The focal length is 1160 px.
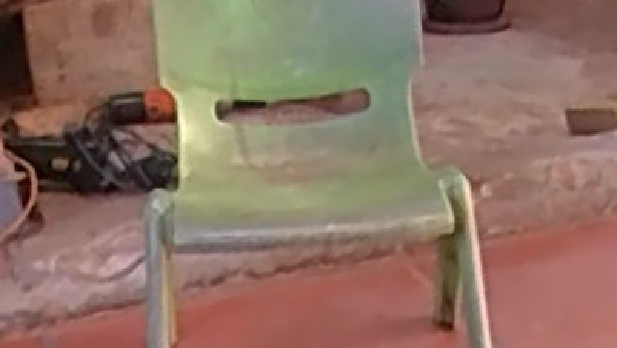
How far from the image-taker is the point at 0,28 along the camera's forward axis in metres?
2.443

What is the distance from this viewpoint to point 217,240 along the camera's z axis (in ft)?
3.540

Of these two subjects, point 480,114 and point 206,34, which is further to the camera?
point 480,114

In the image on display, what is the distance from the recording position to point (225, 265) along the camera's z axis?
1.583 meters

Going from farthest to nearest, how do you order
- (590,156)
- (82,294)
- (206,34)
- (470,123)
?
(470,123) > (590,156) > (82,294) > (206,34)

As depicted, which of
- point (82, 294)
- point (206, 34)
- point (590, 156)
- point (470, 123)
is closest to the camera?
point (206, 34)

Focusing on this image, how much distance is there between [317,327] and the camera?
1.460 metres

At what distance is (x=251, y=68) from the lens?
1.293 meters

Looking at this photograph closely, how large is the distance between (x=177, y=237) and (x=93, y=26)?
4.187 ft

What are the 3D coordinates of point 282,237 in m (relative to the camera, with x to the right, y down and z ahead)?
(-0.024, 0.059, 1.064)

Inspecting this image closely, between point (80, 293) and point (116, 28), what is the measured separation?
33.92 inches

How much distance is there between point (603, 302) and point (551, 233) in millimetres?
200

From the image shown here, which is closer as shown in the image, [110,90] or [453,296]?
[453,296]

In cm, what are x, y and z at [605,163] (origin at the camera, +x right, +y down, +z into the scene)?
(45.4, -1.5, 178.2)

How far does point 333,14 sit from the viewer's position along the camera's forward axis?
1.287 metres

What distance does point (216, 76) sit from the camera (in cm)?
129.3

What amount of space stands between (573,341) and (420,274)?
0.293m

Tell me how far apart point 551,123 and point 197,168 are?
0.951 m

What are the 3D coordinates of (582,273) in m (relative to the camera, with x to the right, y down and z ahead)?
(0.378, 0.137, 1.603)

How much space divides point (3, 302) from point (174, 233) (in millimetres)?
482

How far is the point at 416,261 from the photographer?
1657 mm

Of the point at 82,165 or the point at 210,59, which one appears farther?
the point at 82,165

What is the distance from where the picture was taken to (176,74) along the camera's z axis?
129.0cm
